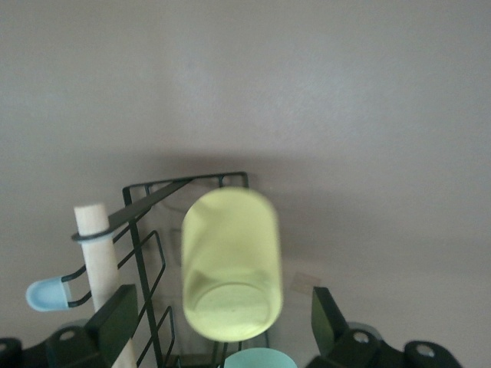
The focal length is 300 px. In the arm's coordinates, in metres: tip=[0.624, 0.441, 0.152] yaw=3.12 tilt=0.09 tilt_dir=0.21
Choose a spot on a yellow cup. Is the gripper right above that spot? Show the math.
Yellow cup: pixel (231, 268)
Where the gripper would land: (227, 293)
Error right in the image ≈ 0.001 m
Error up in the image ≈ 0.012 m
Image right, in the arm's axes = (cos(yaw), sin(yaw)) = (cos(3.12), sin(3.12)) = (-1.000, 0.022)
Image up, in the arm's axes = (-sin(yaw), cos(yaw)) = (-0.022, -1.000)
Move = error right × image right + error up × image up = 0.001 × (-1.000, 0.022) + 0.012 × (-0.022, -1.000) = (-0.001, -0.012) m
Target = tip + move = (0.624, 0.441) + (-0.001, -0.012) = (0.623, 0.429) m
Distance to move = √((-0.001)² + (-0.012)²) = 0.012 m
Lined up (within 0.02 m)? 0.012 < 0.02, so yes
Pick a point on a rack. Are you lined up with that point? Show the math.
Rack: pixel (136, 244)
Where the gripper would land: (227, 293)
Error right in the image ≈ -0.121 m
Error up in the image ≈ -0.026 m, ignoring height (the point only appears above the landing spot because of the viewpoint)
Image right, in the arm's axes = (cos(yaw), sin(yaw)) = (cos(3.12), sin(3.12)) = (-1.000, 0.022)
Image up, in the arm's axes = (-sin(yaw), cos(yaw)) = (-0.022, -1.000)
Move = error right × image right + error up × image up = -0.121 × (-1.000, 0.022) + (-0.026) × (-0.022, -1.000) = (0.122, 0.023) m
Target = tip + move = (0.624, 0.441) + (0.122, 0.023) = (0.746, 0.464) m
Distance to move = √(0.122² + 0.023²) = 0.124 m
Lined up (within 0.02 m)? 0.124 ≥ 0.02, so no
